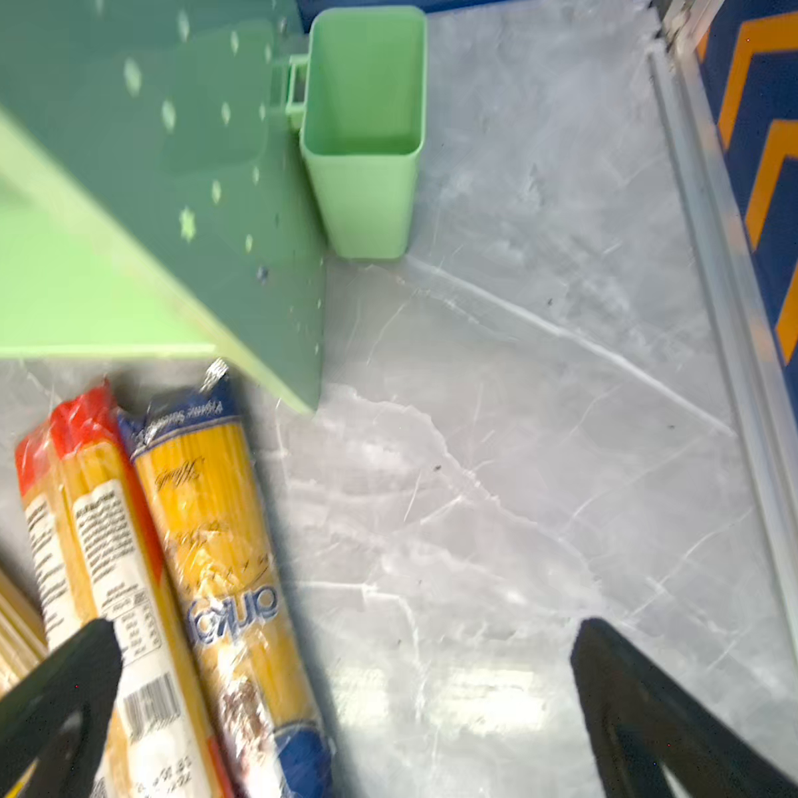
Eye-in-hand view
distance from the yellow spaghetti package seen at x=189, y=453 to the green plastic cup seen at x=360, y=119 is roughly 225 mm
